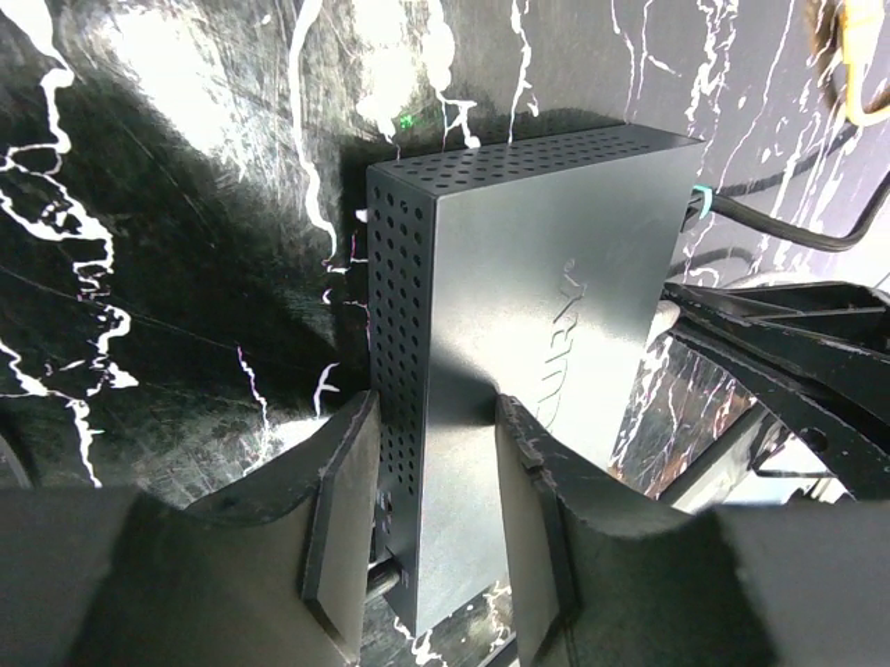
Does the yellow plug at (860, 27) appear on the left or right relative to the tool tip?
For the yellow plug at (860, 27), it's right.
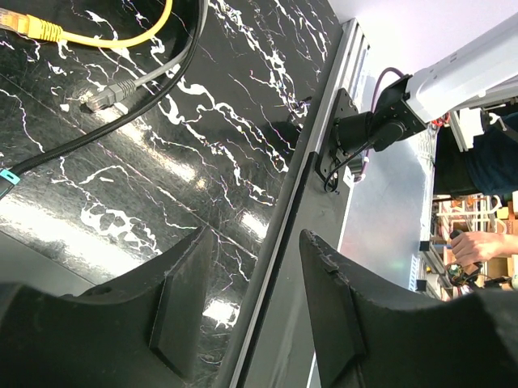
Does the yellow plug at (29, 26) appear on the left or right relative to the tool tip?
For the yellow plug at (29, 26), it's left.
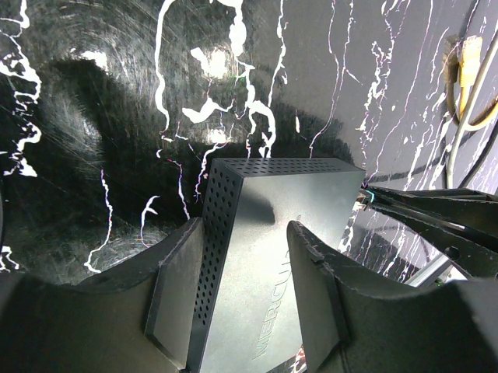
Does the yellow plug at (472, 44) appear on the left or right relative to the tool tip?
For the yellow plug at (472, 44), it's right.
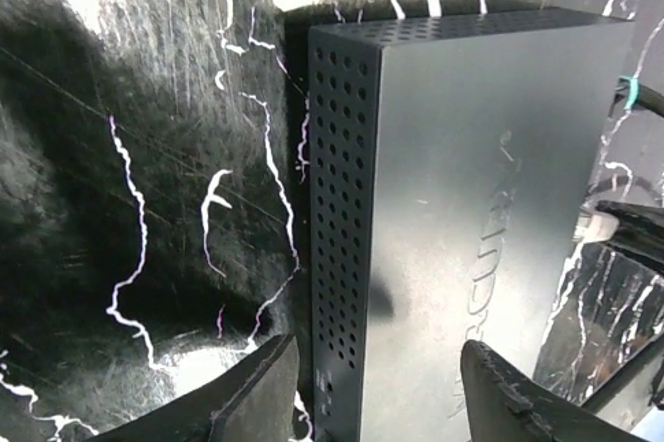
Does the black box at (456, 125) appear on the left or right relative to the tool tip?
For the black box at (456, 125), it's right.
